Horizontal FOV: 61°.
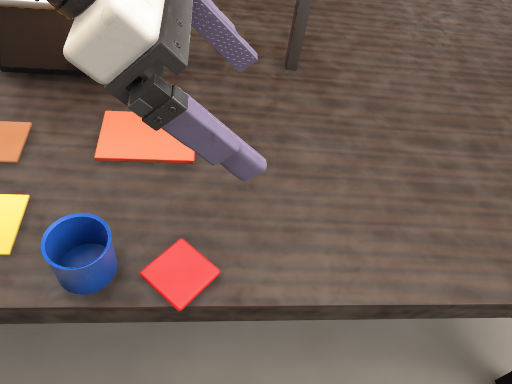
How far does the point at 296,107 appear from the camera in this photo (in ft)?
2.428

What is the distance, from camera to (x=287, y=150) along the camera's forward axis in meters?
0.674

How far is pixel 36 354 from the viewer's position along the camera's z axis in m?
1.184

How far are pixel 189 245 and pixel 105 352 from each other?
83.5cm

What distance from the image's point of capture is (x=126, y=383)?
3.815 feet

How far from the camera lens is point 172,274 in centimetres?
51.4

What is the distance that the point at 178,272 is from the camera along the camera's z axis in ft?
1.693

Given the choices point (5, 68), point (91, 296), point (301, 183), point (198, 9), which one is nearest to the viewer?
point (198, 9)

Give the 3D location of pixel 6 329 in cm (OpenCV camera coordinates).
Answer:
(-69.7, 38.4, 121.6)

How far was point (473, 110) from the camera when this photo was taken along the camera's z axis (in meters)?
0.789

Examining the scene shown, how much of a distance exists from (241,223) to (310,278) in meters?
0.116

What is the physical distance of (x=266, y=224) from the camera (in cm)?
58.3

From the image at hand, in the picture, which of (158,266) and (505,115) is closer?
(158,266)

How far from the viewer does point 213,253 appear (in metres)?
0.546

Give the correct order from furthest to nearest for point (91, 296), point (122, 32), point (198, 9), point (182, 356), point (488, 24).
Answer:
point (182, 356)
point (488, 24)
point (91, 296)
point (198, 9)
point (122, 32)

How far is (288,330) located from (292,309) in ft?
2.721

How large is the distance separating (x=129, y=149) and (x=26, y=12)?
245 mm

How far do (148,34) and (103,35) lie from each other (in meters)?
0.022

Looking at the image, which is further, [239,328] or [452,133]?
[239,328]

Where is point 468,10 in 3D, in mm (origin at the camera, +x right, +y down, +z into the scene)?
(502, -429, 1028)

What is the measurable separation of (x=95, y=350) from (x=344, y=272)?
0.925 m

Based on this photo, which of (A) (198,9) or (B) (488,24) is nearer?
(A) (198,9)

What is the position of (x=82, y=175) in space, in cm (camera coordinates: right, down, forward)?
(-23.9, -2.3, 60.0)
